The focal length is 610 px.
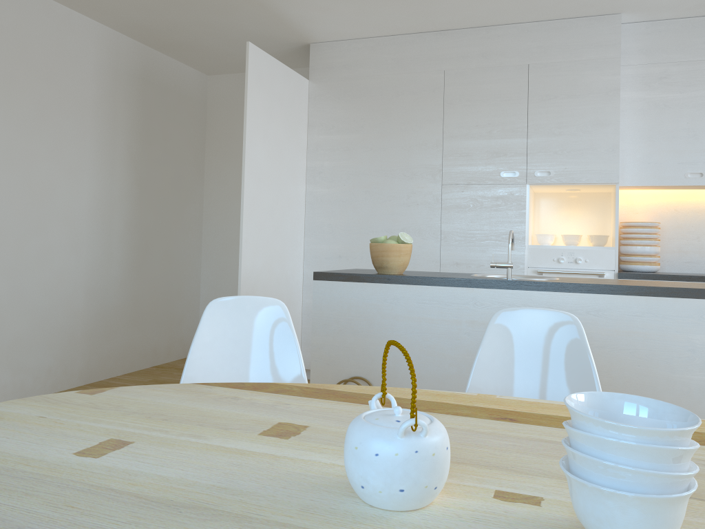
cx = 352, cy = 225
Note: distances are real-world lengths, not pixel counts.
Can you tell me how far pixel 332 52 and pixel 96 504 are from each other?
4.41 meters

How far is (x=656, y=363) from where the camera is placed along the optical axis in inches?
92.6

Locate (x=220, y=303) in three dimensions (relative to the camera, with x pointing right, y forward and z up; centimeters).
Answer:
(-43, 198, -25)

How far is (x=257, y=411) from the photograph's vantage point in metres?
1.25

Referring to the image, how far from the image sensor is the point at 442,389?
8.63ft

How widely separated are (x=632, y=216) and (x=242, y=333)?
361 cm

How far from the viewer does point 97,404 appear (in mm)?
1272

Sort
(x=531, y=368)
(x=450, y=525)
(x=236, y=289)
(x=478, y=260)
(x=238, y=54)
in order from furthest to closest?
(x=236, y=289)
(x=238, y=54)
(x=478, y=260)
(x=531, y=368)
(x=450, y=525)

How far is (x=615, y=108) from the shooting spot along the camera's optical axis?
4.11 metres

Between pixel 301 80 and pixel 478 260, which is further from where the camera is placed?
pixel 301 80

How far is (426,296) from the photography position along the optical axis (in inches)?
105

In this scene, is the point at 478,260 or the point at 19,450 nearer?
the point at 19,450

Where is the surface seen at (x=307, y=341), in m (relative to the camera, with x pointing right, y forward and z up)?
(-0.36, 4.81, -0.91)

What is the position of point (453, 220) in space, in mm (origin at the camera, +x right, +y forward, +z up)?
(737, 4455, 39)

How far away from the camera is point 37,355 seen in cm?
410

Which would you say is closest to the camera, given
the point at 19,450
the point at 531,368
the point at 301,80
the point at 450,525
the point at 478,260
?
the point at 450,525

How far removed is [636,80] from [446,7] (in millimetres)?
1436

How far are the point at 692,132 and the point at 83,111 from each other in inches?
169

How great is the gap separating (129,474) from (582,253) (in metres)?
3.78

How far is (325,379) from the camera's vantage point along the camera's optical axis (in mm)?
2817

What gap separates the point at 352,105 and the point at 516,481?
13.4 feet

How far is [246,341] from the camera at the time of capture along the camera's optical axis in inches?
77.6

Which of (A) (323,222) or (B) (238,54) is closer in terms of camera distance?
(A) (323,222)
